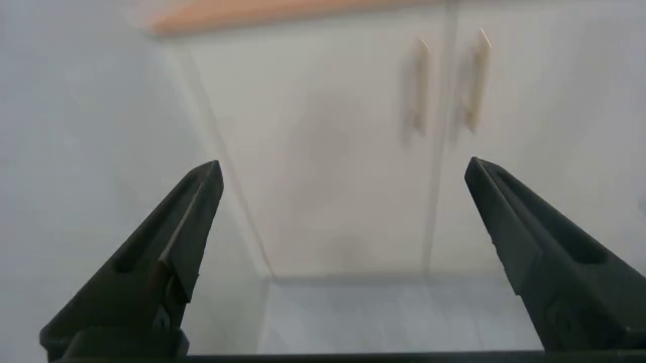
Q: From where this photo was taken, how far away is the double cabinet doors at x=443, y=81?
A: 19.9 inches
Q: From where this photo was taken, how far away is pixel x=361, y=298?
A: 36.8 inches
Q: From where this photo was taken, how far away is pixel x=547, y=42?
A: 18.2 inches
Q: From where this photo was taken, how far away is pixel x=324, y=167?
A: 24.9 inches
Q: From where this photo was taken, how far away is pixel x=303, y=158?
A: 24.4 inches
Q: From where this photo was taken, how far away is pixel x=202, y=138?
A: 23.9 inches
